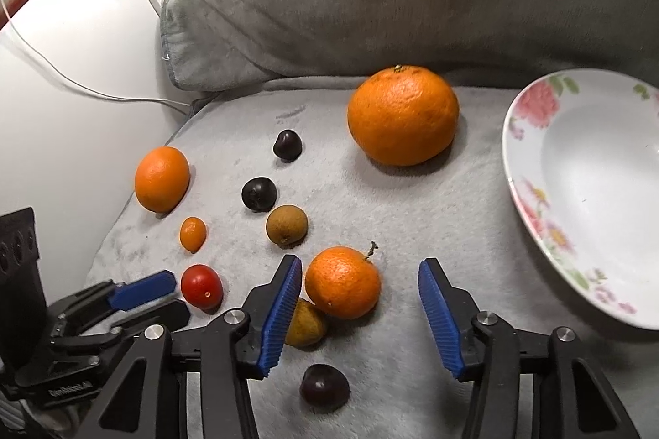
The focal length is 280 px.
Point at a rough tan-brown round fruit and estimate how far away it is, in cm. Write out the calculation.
Location: (288, 219)
Edges: (265, 225), (307, 225)
Size in pixels = 307 - 265 = 42 px
True size ≈ 2.7 cm
Distance from the camera = focal length × true size / size in pixels = 280 × 2.7 / 42 = 18.0 cm
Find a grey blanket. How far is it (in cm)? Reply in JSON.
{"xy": [447, 190], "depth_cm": 16.3}
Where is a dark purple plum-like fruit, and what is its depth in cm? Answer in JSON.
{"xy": [323, 389], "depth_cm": 10.0}
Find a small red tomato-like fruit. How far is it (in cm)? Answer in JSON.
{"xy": [201, 290], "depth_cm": 15.4}
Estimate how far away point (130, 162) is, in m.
0.33
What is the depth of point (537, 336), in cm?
6.7
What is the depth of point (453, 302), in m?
0.08
